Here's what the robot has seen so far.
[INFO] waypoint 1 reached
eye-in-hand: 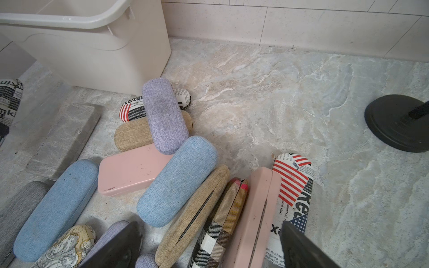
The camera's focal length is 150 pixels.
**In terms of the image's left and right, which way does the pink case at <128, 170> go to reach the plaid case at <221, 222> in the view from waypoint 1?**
right

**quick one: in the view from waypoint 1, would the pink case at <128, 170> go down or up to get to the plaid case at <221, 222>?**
down

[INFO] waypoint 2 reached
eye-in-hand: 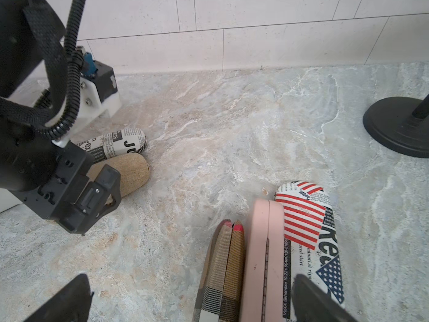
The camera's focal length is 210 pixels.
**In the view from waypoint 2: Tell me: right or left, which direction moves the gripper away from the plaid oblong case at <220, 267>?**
left

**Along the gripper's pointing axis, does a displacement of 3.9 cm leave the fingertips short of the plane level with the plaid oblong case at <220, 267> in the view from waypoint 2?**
Yes

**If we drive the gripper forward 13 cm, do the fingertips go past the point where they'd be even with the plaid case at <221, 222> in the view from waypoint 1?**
Yes

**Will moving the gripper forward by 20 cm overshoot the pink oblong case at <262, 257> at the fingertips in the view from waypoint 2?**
Yes

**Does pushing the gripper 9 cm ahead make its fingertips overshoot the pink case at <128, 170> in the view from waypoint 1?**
No

